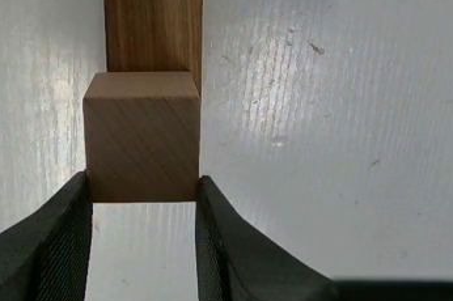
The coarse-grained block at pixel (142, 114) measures 3.0 cm across.
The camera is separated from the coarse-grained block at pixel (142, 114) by 13.4 cm.
